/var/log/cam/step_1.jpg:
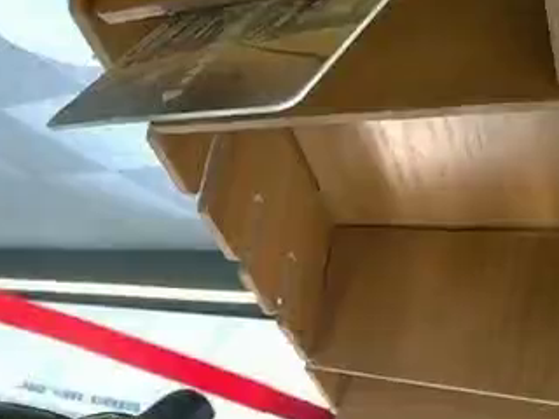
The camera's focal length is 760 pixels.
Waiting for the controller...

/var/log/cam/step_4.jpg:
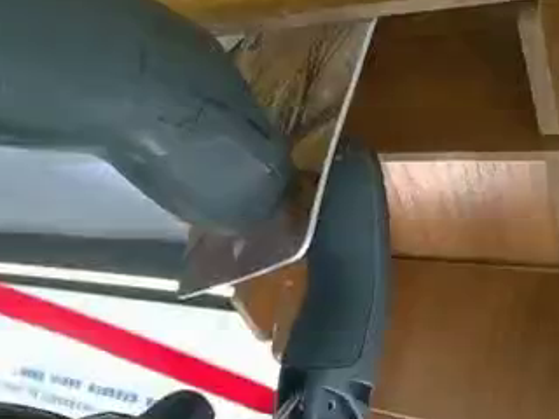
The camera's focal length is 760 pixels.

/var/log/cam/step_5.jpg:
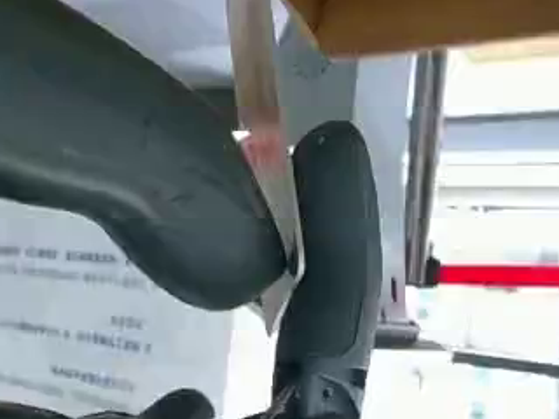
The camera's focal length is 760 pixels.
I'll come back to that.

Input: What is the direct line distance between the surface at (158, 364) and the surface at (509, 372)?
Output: Taking depth into account, the surface at (158, 364) and the surface at (509, 372) are 160.7cm apart.
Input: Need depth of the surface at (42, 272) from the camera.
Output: The picture puts the surface at (42, 272) at a depth of 383.1cm.
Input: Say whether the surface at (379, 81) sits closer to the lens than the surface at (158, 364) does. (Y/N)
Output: Y
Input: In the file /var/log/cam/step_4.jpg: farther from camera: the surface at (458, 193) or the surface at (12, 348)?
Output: In terms of distance to the camera, between the surface at (458, 193) and the surface at (12, 348) the larger belongs to the surface at (12, 348).
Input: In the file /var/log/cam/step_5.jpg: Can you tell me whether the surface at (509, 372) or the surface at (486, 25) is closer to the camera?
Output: Weighing the surface at (509, 372) against the surface at (486, 25) for camera distance, the nearer is the surface at (486, 25).
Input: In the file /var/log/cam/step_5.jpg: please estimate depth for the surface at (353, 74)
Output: The camera's distance to the surface at (353, 74) comes out to 135.5cm.
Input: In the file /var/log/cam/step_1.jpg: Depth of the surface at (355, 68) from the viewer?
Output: The estimated depth of the surface at (355, 68) from the camera is 16.1cm.
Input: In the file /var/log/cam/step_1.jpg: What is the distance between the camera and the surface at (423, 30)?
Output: From where the picture was taken, the surface at (423, 30) is about 15.7cm away.
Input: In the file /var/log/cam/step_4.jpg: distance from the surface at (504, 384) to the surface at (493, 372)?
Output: In the real scene, the surface at (504, 384) and the surface at (493, 372) are separated by 0.5cm, point to point.
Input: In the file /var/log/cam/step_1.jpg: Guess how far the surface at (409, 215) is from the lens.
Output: The surface at (409, 215) lies at roughly 26.2cm from the camera.
